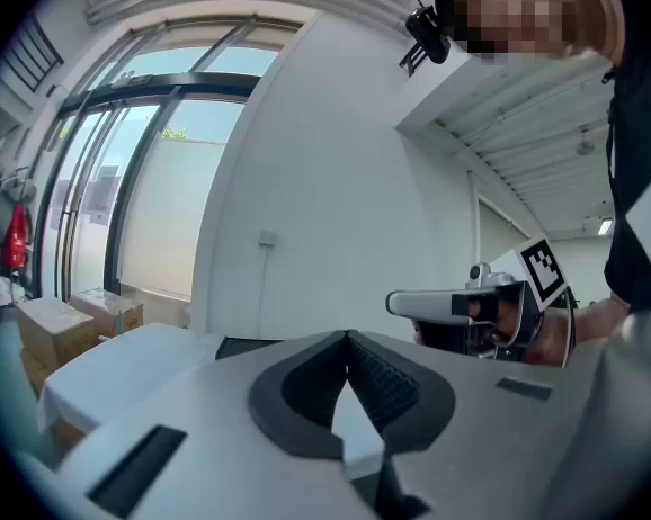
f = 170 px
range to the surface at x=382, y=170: 1.14 m
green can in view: 0
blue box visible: 0
